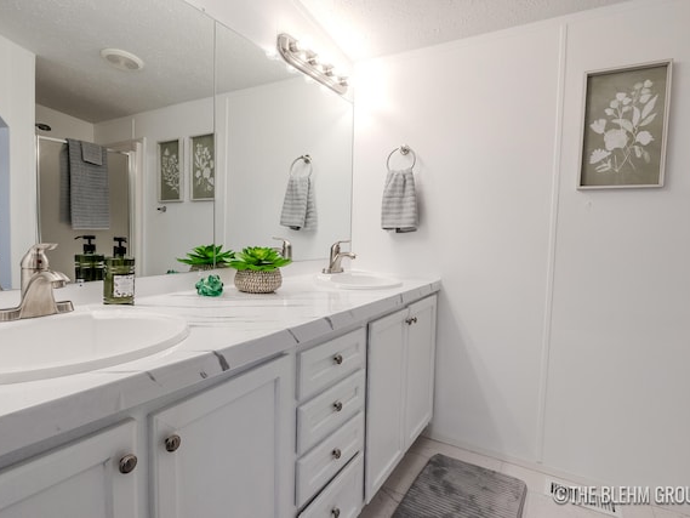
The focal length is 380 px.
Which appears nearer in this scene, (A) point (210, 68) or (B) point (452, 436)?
(A) point (210, 68)

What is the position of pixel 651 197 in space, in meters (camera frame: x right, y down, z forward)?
(1.19, -0.24, 1.52)

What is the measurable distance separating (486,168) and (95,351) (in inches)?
66.4

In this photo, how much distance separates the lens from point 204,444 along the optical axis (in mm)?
712

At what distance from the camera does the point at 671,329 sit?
1.52m

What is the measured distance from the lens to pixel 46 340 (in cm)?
83

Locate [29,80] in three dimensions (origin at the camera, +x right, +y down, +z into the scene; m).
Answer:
(-0.77, -0.43, 0.90)

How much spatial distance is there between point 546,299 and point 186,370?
158 cm

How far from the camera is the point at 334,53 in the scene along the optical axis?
1981 mm

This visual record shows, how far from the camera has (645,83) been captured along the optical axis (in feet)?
4.96

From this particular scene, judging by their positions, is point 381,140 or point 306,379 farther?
point 381,140

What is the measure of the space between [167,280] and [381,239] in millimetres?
1152

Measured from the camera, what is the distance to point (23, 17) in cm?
88

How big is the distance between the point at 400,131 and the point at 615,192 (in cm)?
99

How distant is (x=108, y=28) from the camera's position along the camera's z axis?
3.46 ft

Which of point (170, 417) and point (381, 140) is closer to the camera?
point (170, 417)

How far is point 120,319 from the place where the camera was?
2.98 ft

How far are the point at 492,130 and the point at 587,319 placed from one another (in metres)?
0.93

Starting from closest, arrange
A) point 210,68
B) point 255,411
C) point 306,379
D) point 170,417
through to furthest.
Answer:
1. point 170,417
2. point 255,411
3. point 306,379
4. point 210,68

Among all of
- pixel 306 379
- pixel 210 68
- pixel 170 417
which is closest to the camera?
pixel 170 417

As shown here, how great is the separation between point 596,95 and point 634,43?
0.71 feet

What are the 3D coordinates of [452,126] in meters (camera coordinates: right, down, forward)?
(0.52, -0.64, 1.87)

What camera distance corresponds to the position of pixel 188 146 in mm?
1356
